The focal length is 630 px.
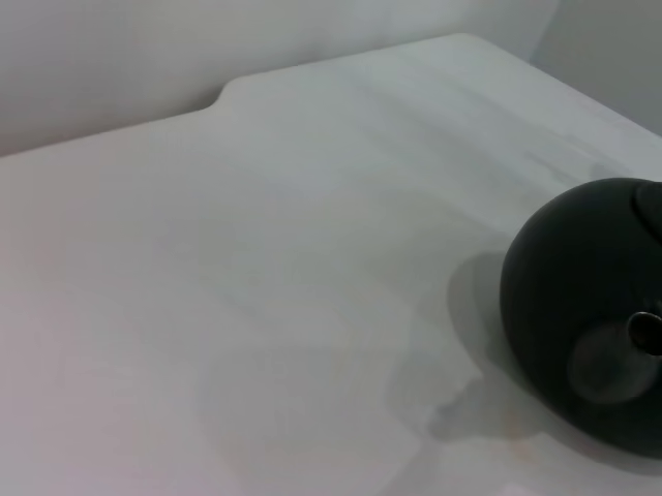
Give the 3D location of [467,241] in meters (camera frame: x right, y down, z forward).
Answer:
(0.081, -0.005, 0.357)

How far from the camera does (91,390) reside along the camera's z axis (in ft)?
0.74

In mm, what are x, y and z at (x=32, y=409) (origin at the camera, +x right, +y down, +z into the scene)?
(-98, 54, 215)

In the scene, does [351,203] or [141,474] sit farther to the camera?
[351,203]

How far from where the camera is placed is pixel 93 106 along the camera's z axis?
1.221 ft

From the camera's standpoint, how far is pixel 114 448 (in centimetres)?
21.3

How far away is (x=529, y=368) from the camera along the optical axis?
0.27 meters

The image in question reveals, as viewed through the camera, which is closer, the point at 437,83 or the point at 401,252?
the point at 401,252

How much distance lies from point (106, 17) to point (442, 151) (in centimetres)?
22.5

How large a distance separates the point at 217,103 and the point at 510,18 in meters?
0.46

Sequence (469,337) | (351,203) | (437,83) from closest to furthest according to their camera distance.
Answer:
(469,337), (351,203), (437,83)

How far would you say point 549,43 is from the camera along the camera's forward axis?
811 mm

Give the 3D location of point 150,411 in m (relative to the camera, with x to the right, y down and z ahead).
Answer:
(-0.062, 0.058, 0.226)

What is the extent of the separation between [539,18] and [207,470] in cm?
73.7

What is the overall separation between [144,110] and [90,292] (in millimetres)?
180

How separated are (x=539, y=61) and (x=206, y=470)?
0.76m

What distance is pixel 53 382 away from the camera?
0.734ft

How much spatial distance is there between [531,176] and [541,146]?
58mm

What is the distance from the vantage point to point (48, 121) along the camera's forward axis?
0.35 m

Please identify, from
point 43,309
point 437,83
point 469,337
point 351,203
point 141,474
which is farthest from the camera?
point 437,83

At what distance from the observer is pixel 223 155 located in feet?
1.16

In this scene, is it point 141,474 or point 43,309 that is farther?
point 43,309

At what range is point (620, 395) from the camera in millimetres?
222
